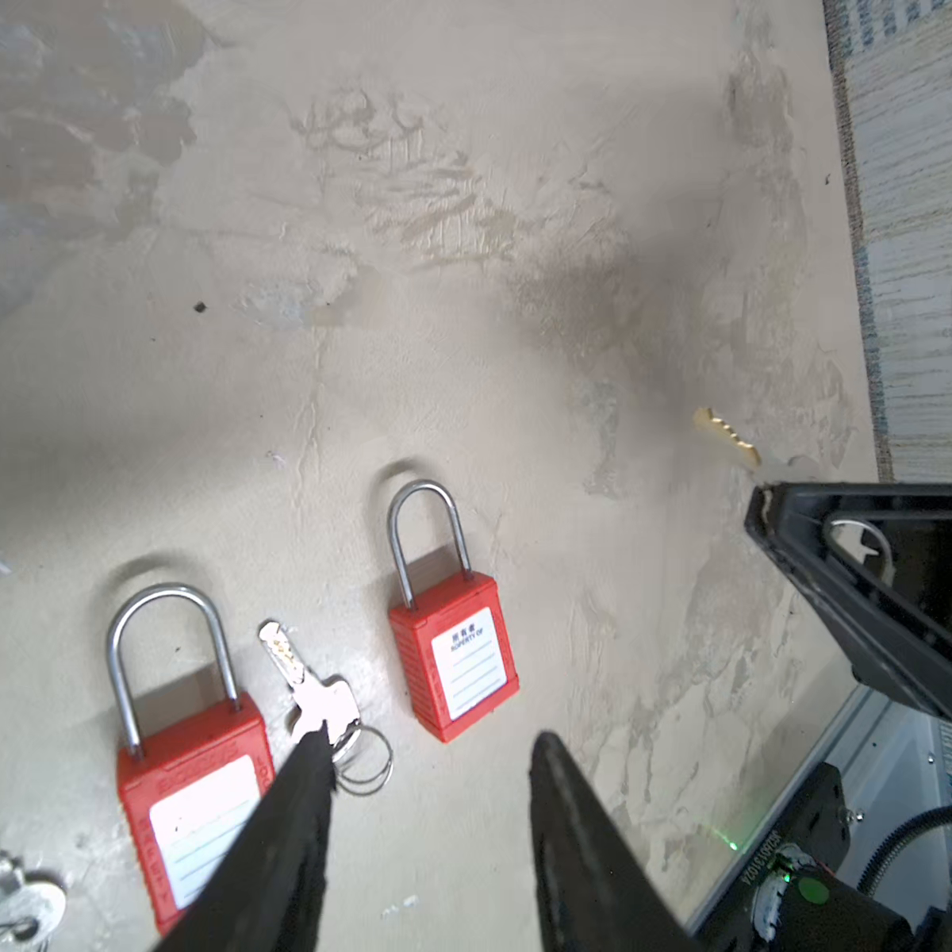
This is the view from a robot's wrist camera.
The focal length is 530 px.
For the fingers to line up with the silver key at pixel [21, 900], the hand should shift 0.11 m to the left.
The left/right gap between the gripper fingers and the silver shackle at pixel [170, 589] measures 0.07 m to the left.
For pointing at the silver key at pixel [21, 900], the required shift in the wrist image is down.
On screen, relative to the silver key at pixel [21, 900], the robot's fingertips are higher.
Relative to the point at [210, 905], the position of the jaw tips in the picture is higher.
